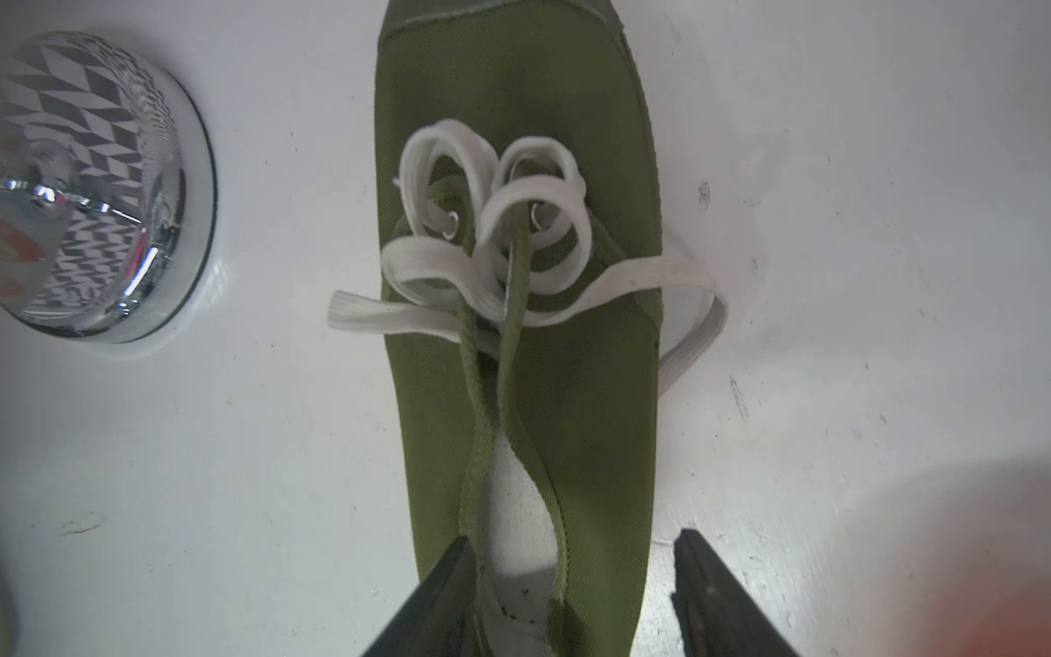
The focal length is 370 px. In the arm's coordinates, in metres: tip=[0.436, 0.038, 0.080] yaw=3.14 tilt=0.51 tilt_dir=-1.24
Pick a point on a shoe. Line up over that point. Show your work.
Shoe: at (598, 398)
Spot straight below the gripper: (572, 501)
Error right in the image: about 0.009 m
Error up in the image: about 0.032 m
Image right, in the arm's axes = (cos(yaw), sin(yaw)) = (cos(3.14), sin(3.14)) = (-1.000, 0.002)
Image up, in the arm's axes = (-sin(yaw), cos(yaw)) = (-0.002, -1.000)
Move = error right * image right + error up * image up = 0.009 * (-1.000, 0.002) + 0.032 * (-0.002, -1.000) = (-0.009, -0.032) m
New position = tip + move = (0.436, 0.038) + (-0.009, -0.032) = (0.427, 0.006) m
Distance to move = sqrt((-0.009)^2 + (-0.032)^2) = 0.033 m
Lined up before moving (within 0.02 m)? 0.033 >= 0.02, so no
